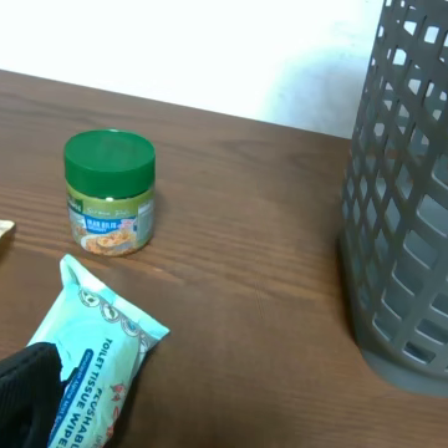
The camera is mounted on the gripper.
[INFO] nearer to lens (the small green-lidded jar / the teal plastic wipes packet): The teal plastic wipes packet.
[INFO] width of the small green-lidded jar in scene: 61 mm.
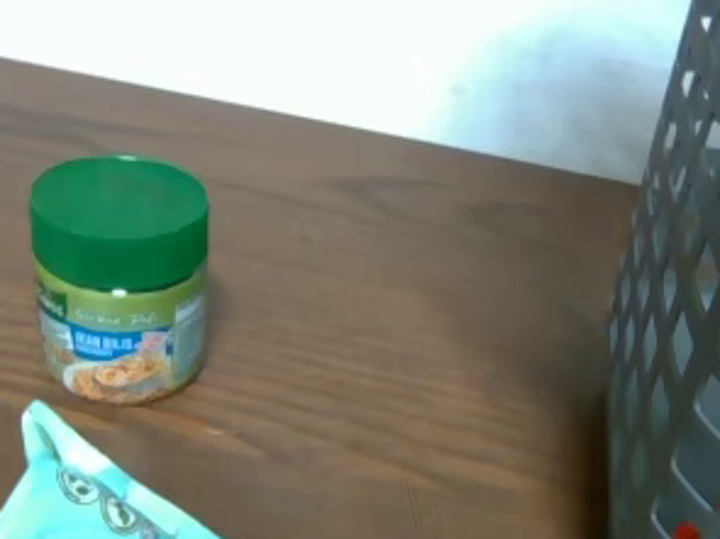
[INFO] width of the green-lidded jar seen at (118, 206) in scene: 61 mm.
